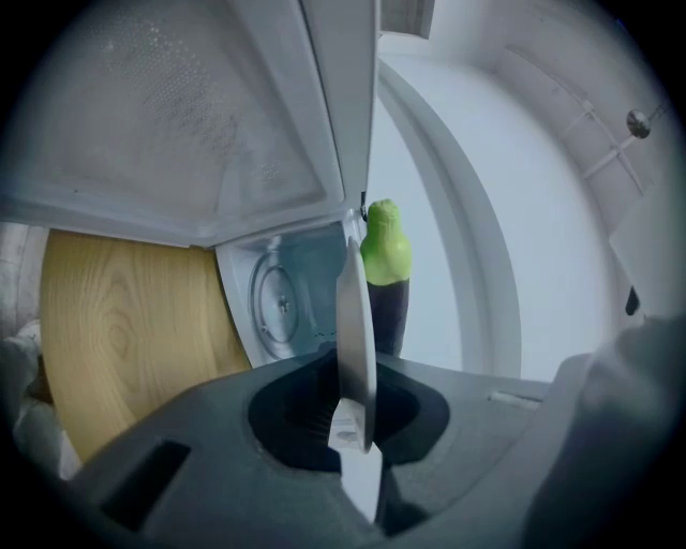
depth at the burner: no burner in view
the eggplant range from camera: 0.10 m
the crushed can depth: crushed can not visible
